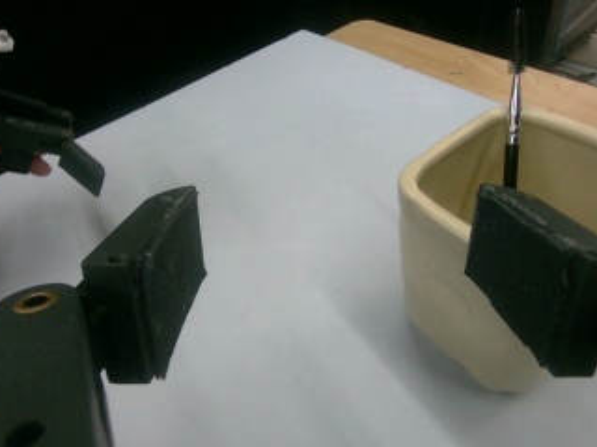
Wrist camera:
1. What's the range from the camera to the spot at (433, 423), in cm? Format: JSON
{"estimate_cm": 20.0}
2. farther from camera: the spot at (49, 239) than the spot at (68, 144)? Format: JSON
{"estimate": true}
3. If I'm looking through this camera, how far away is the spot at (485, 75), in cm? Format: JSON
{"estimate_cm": 43.8}
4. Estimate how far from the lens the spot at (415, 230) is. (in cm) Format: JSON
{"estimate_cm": 17.1}
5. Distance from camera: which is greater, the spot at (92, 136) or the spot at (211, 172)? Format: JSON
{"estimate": "spot at (92, 136)"}
